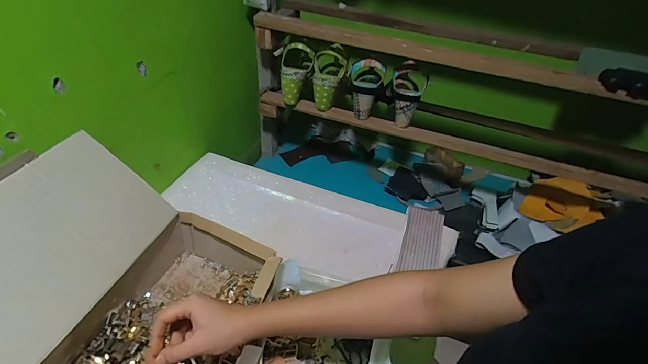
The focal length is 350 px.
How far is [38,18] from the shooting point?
1.497ft

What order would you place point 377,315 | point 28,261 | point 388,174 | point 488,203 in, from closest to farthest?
point 377,315
point 28,261
point 488,203
point 388,174

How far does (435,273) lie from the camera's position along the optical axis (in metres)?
0.39

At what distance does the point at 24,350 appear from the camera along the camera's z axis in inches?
15.91

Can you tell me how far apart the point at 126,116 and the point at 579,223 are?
1.05 meters

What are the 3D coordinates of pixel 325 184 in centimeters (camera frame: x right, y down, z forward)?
(0.4, 0.7, 111.2)

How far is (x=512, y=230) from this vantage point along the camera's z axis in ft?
2.96

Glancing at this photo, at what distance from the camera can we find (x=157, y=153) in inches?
28.04

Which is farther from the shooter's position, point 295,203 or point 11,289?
point 295,203

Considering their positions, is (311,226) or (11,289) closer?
(11,289)

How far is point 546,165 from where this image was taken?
0.78 m

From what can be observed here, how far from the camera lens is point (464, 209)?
1007mm

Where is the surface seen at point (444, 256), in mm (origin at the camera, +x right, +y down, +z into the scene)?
(244, 150, 714)

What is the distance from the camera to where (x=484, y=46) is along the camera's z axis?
2.704 feet

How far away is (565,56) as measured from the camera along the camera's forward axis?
2.520ft

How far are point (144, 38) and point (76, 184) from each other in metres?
0.29

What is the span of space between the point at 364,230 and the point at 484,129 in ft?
1.62

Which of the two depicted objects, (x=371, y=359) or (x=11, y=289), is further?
(x=371, y=359)

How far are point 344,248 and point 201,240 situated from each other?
10.69 inches

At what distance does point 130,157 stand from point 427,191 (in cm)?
77.1

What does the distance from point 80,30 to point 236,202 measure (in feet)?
1.31

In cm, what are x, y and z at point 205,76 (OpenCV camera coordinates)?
(-27.9, -25.0, 83.3)

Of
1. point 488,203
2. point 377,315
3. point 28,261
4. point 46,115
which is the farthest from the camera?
point 488,203
